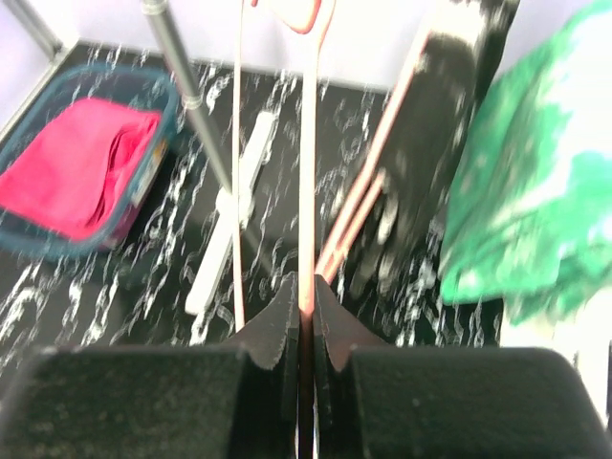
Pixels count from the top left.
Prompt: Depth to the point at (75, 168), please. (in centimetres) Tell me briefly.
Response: The point at (75, 168) lies at roughly 63.6 centimetres from the camera.

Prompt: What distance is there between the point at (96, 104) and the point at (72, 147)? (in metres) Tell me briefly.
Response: A string stretched from the point at (96, 104) to the point at (72, 147) would measure 0.098 metres.

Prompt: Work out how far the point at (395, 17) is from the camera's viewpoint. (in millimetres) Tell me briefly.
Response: The range from the camera to the point at (395, 17) is 587 millimetres.

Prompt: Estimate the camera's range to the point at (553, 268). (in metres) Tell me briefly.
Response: The estimated depth of the point at (553, 268) from the camera is 0.271 metres.

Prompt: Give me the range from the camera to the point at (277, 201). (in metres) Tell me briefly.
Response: Along the camera's viewing axis, the point at (277, 201) is 0.638 metres out.

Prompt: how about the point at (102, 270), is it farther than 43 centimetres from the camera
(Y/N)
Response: Y

